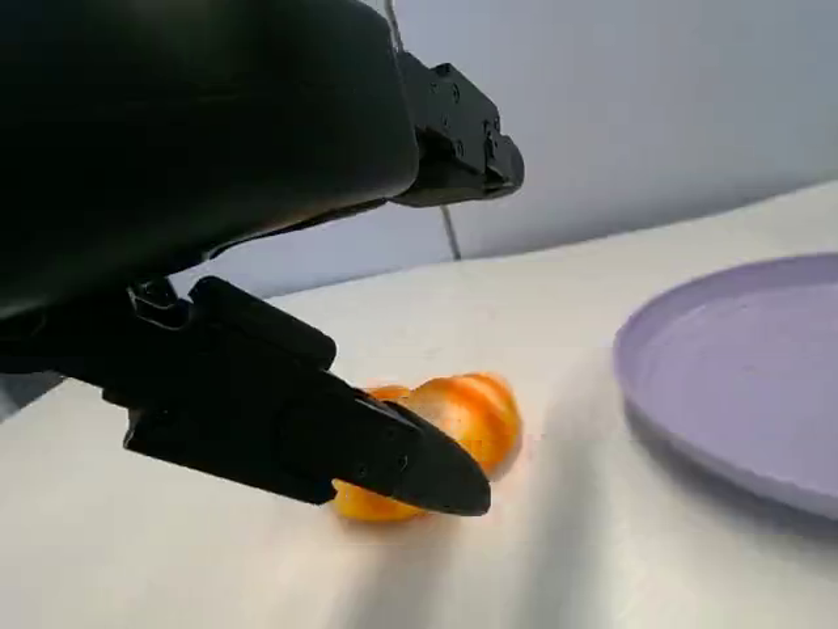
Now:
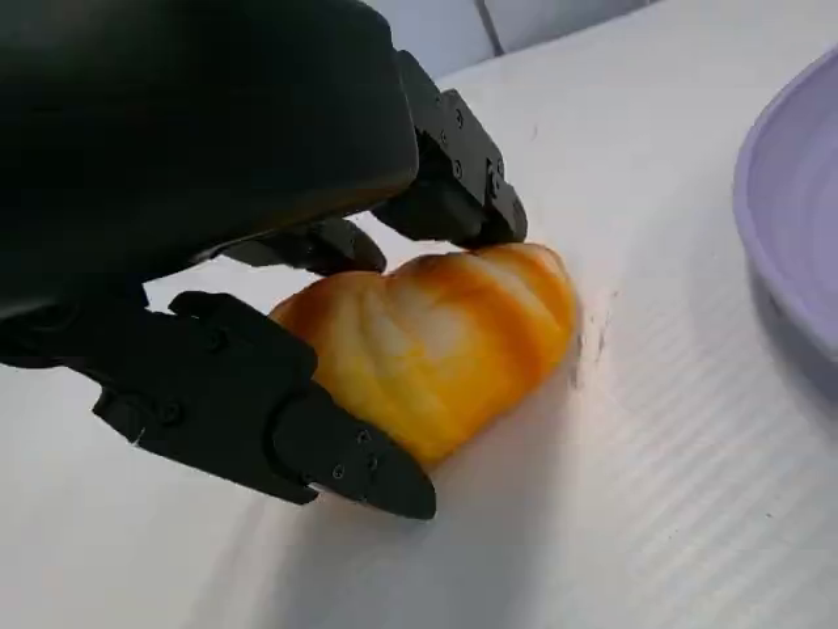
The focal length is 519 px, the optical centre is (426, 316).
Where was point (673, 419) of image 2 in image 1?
[587, 477]
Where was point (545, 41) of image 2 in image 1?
[490, 255]
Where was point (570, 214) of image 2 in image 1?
[517, 368]
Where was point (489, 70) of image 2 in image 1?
[449, 268]
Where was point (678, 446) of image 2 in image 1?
[590, 489]
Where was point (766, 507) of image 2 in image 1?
[635, 513]
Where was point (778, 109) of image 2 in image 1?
[635, 319]
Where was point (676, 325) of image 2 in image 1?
[586, 431]
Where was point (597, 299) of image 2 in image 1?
[538, 417]
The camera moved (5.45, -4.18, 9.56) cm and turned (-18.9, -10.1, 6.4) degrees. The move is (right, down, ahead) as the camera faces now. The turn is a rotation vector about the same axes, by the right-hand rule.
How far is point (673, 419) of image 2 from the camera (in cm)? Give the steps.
In image 1: (587, 477)
Lens distortion: small
Without the rotation = (587, 477) rotated by (18.9, 10.1, -6.4) degrees = (694, 281)
Parallax in y = 281 - 419 = -138 px
Pixels from centre = 281 - 316 = -35 px
Depth = (focal length * move down - pixels from centre * move ahead) / parallax = (519 * (-4.18) - (-35) * 9.56) / (-138) = (-2169.42 - (-334.6)) / (-138) = -1834.82 / (-138) = 13.3 cm
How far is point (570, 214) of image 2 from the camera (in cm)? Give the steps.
In image 1: (517, 368)
Lens distortion: small
Without the rotation = (517, 368) rotated by (18.9, 10.1, -6.4) degrees = (615, 176)
Parallax in x = 615 - 570 = 45 px
Pixels from centre = 615 - 426 = 189 px
Depth = (focal length * move right - pixels from centre * move ahead) / parallax = (519 * 5.45 - 189 * 9.56) / 45 = (2828.55 - 1806.84) / 45 = 1021.71 / 45 = 22.7 cm
